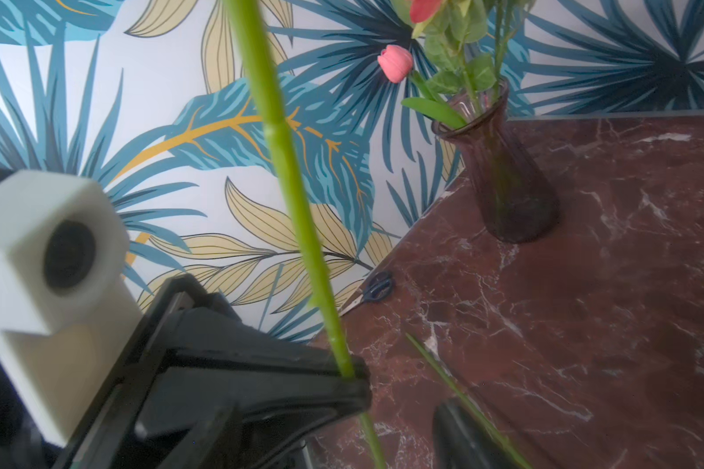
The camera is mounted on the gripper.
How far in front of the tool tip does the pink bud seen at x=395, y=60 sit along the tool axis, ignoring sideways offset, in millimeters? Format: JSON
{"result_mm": 374}
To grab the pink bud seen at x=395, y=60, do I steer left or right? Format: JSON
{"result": "right"}
